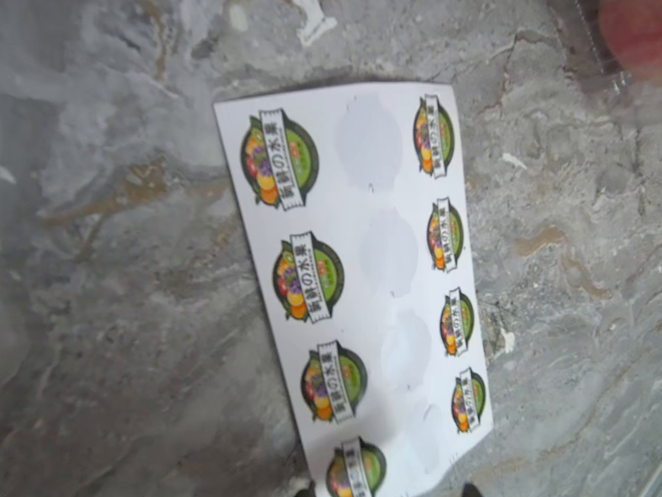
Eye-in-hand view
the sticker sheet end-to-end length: 0.129 metres.
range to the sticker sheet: 0.106 metres.
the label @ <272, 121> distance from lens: 0.095 metres.
